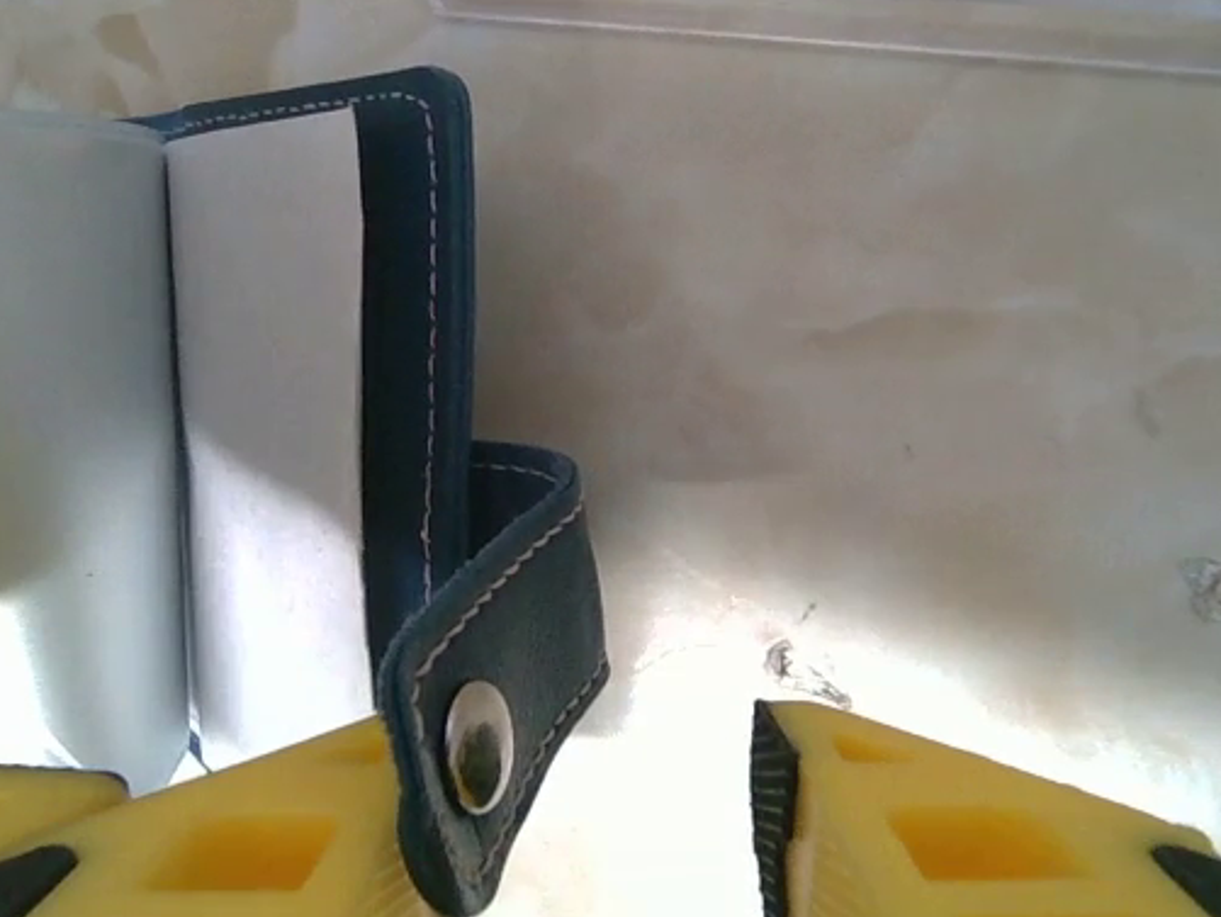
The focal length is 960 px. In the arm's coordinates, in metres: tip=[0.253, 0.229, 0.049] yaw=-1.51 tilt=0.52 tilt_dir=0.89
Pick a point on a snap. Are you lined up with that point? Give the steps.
Snap: pixel (475, 735)
Going straight down, the gripper lands at: (614, 746)
Offset right in the image ≈ -0.003 m
Offset up in the image ≈ 0.010 m
Image right, in the arm's axes = (cos(yaw), sin(yaw)) = (cos(-1.51), sin(-1.51)) = (0.061, -0.998)
Image up, in the arm's axes = (-sin(yaw), cos(yaw)) = (0.998, 0.061)
Move = offset right × image right + offset up × image up = -0.003 × (0.061, -0.998) + 0.010 × (0.998, 0.061) = (0.010, 0.004) m
Target = tip + move = (0.253, 0.229) + (0.010, 0.004) = (0.263, 0.233) m
Distance to move = √(0.010² + 0.004²) = 0.011 m
Lined up (within 0.02 m)? 0.011 < 0.02, so yes
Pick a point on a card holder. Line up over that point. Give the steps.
Card holder: pixel (414, 349)
Going straight down, the gripper lands at: (614, 746)
Offset right in the image ≈ -0.026 m
Offset up in the image ≈ 0.039 m
Image right, in the arm's axes = (cos(yaw), sin(yaw)) = (cos(-1.51), sin(-1.51)) = (0.061, -0.998)
Image up, in the arm's axes = (-sin(yaw), cos(yaw)) = (0.998, 0.061)
Move = offset right × image right + offset up × image up = -0.026 × (0.061, -0.998) + 0.039 × (0.998, 0.061) = (0.037, 0.028) m
Target = tip + move = (0.253, 0.229) + (0.037, 0.028) = (0.290, 0.257) m
Distance to move = √(0.037² + 0.028²) = 0.046 m
Lined up to begin with (within 0.02 m)? 0.046 ≥ 0.02, so no
